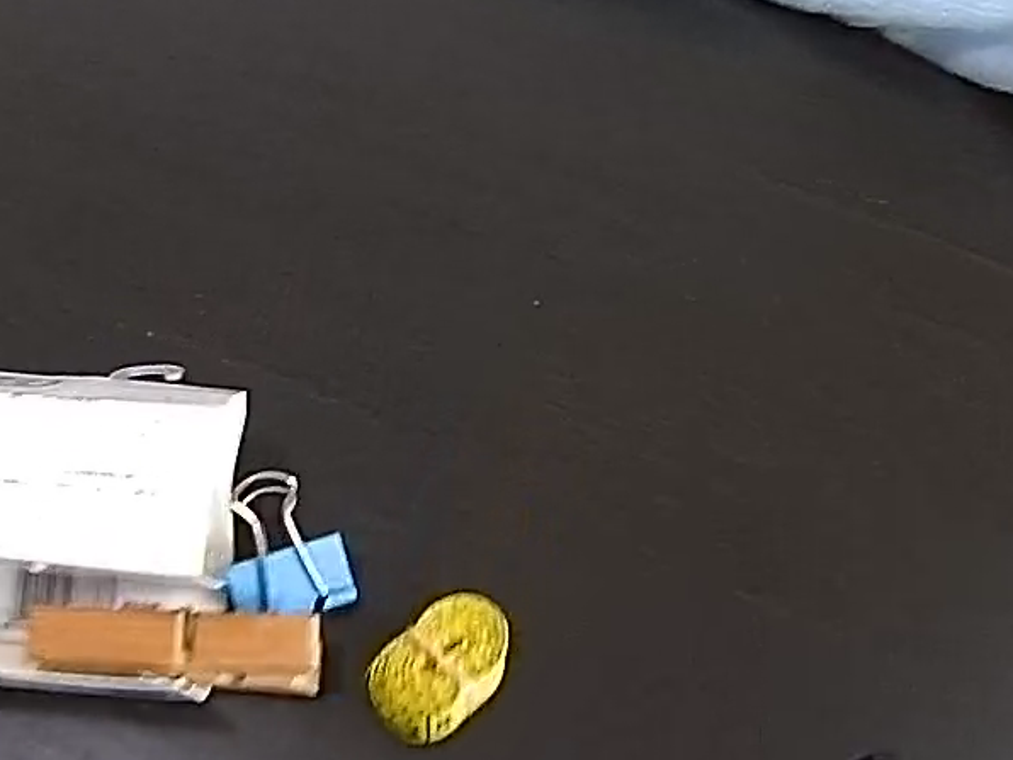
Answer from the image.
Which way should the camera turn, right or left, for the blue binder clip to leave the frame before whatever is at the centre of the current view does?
right
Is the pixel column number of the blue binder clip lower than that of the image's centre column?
yes
